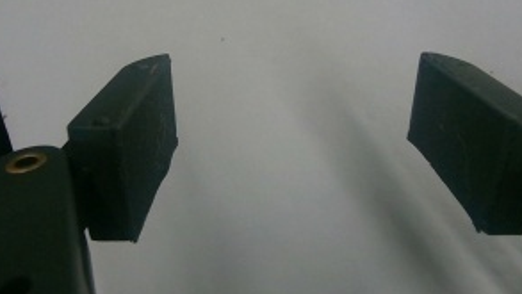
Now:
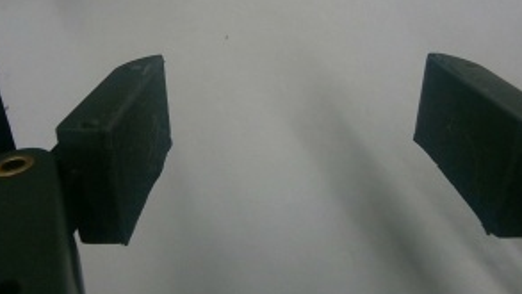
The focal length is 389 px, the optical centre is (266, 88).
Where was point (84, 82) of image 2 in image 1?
[82, 88]
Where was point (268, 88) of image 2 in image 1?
[268, 90]
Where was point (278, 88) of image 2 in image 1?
[279, 90]
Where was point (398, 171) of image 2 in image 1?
[402, 176]
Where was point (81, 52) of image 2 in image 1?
[77, 57]
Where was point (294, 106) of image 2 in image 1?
[295, 109]
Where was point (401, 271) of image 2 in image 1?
[407, 278]
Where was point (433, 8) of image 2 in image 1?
[437, 3]
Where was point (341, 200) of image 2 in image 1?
[344, 206]
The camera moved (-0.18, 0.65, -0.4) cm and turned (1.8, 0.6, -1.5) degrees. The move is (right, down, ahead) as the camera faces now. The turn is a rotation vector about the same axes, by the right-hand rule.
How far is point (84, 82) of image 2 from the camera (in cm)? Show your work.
Match in image 1: (82, 88)
Lens distortion: small
With the camera's turn undone = (82, 88) rotated by (-1.8, -0.6, 1.5) degrees = (77, 95)
Parallax in y = 95 - 82 = 13 px
Pixels from centre = 95 - 88 = 7 px
Depth = (focal length * move down - pixels from centre * move ahead) / parallax = (389 * 0.65 - 7 * (-0.4)) / 13 = (252.85 - (-2.8)) / 13 = 255.65 / 13 = 19.7 cm
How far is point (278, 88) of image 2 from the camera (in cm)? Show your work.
Match in image 1: (279, 90)
Lens distortion: small
With the camera's turn undone = (279, 90) rotated by (-1.8, -0.6, 1.5) degrees = (275, 103)
Parallax in y = 103 - 88 = 15 px
Pixels from centre = 103 - 88 = 15 px
Depth = (focal length * move down - pixels from centre * move ahead) / parallax = (389 * 0.65 - 15 * (-0.4)) / 15 = (252.85 - (-6)) / 15 = 258.85 / 15 = 17.3 cm
